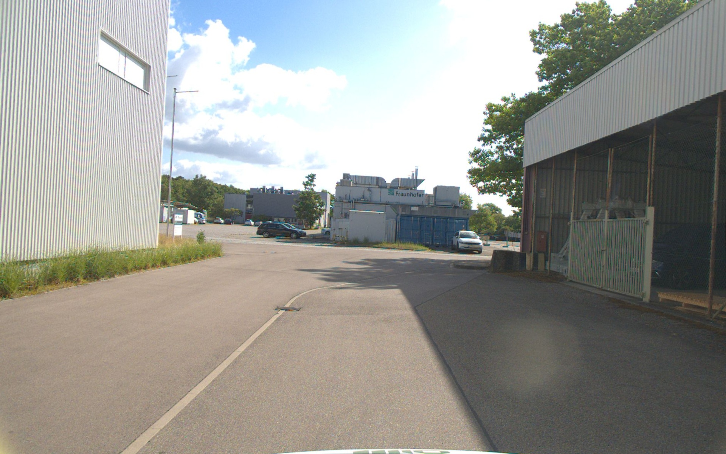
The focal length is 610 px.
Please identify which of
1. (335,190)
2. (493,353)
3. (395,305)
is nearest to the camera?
(493,353)

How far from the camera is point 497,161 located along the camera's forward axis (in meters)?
33.6

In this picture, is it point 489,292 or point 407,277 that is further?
point 407,277

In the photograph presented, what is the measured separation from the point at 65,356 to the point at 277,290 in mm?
8045

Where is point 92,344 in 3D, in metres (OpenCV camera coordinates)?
(-3.37, 1.41, 7.44)

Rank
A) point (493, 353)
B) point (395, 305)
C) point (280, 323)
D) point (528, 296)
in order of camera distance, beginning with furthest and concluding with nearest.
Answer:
point (528, 296)
point (395, 305)
point (280, 323)
point (493, 353)

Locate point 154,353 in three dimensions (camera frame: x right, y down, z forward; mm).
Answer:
(-2538, 1473, 7224)

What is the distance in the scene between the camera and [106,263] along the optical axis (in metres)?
13.3

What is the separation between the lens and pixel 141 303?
11.0 m

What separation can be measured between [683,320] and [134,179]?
17625 mm

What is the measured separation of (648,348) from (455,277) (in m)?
11.4

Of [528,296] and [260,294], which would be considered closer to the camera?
[260,294]

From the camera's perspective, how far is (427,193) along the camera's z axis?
206 feet

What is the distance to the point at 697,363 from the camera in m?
7.48

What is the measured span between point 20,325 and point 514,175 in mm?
27116

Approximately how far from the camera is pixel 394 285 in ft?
54.8

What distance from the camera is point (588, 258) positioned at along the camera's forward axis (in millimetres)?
17498

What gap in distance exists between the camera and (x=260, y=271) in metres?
18.9

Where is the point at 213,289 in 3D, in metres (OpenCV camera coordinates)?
(-3.51, 1.43, 13.82)

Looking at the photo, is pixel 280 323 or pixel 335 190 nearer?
pixel 280 323

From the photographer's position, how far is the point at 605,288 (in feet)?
52.8

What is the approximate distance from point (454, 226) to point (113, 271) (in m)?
40.8

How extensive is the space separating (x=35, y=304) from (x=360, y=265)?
14606 millimetres
